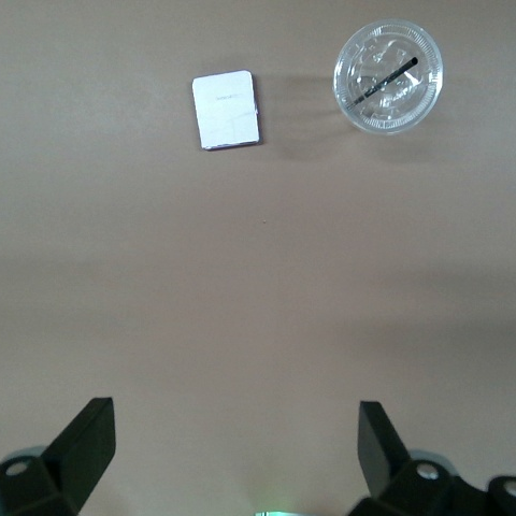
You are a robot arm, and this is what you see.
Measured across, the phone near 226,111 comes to 7.8 centimetres.
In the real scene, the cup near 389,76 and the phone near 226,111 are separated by 21.7 centimetres, point to point.
